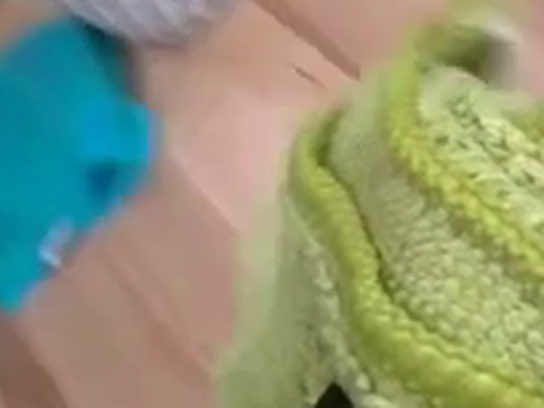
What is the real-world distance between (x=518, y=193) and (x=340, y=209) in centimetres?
1.8

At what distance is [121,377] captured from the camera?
17.32 inches

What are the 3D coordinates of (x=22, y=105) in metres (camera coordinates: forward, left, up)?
(0.493, 0.137, 0.054)

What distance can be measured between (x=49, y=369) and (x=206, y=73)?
18.5 cm

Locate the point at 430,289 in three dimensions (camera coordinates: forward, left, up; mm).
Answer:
(82, -15, -8)

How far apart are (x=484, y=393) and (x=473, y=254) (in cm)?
1.4

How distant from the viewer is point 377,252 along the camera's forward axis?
87 millimetres

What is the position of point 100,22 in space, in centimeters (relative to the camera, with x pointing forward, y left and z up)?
(47.3, 9.1, 9.6)

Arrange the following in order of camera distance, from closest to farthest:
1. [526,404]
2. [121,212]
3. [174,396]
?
[526,404], [174,396], [121,212]

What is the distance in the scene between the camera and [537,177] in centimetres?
8.7

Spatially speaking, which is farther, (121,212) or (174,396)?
(121,212)

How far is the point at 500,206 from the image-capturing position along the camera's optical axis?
0.273ft

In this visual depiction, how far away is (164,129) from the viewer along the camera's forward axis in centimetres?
47.3

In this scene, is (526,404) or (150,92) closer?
(526,404)

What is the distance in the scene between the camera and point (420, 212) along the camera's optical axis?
0.09 m

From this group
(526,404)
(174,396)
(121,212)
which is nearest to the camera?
(526,404)

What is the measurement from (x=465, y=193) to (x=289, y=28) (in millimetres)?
357

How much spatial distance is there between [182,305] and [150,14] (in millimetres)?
153

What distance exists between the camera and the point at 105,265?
18.67 inches

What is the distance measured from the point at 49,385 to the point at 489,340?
17.09 inches

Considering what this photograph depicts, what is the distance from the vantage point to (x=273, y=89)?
0.42 metres

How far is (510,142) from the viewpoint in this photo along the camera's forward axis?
89 mm

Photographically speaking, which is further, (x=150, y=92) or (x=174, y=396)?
(x=150, y=92)
